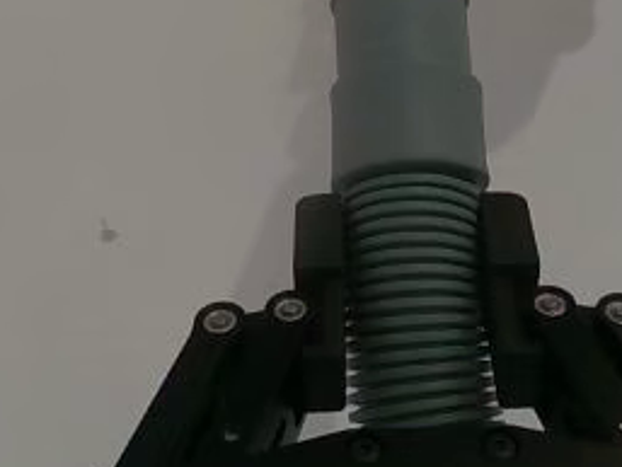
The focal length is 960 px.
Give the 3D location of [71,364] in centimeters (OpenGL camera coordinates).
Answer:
(-6.9, -3.7, -29.0)

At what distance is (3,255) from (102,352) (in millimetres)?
55

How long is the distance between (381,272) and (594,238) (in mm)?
142

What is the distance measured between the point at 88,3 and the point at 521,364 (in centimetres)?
28.9

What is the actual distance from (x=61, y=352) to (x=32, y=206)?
0.058 metres

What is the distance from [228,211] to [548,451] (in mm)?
206

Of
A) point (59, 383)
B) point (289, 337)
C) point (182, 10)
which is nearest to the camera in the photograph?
point (289, 337)

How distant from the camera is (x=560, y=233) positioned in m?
0.278

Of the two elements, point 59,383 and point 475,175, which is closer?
point 475,175

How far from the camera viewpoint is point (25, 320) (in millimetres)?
302

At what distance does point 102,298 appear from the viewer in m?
0.300

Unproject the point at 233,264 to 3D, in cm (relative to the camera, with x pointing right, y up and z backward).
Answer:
(-2.3, -0.9, -29.7)

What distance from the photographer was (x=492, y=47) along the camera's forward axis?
319mm

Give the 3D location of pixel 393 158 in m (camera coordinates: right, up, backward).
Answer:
(0.014, 0.012, -0.156)

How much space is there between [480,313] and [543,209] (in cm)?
14.1

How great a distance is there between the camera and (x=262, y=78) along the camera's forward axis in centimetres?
33.9

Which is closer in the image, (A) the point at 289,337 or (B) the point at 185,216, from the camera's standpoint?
(A) the point at 289,337

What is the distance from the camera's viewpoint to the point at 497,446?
0.115 metres

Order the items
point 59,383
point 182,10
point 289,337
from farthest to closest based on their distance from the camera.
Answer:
1. point 182,10
2. point 59,383
3. point 289,337

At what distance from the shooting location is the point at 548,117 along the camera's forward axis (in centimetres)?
30.0

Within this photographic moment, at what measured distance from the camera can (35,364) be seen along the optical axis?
29.3cm

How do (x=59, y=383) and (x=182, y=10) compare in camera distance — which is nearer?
(x=59, y=383)

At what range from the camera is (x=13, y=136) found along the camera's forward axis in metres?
0.347
